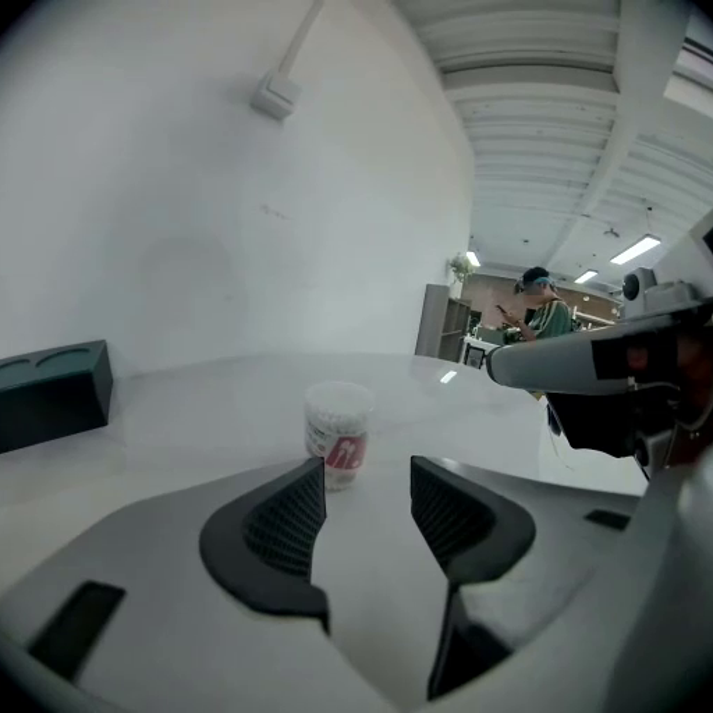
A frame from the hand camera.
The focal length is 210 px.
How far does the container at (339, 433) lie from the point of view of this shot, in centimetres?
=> 13.7 centimetres
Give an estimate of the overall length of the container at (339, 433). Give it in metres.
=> 0.086 metres
